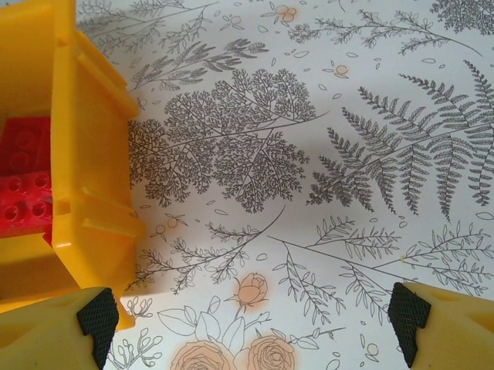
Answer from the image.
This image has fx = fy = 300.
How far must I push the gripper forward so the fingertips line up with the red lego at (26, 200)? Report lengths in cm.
Roughly 7.8 centimetres ahead of the tips.
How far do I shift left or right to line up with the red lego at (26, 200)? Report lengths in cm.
Probably 12.4 centimetres to the left.
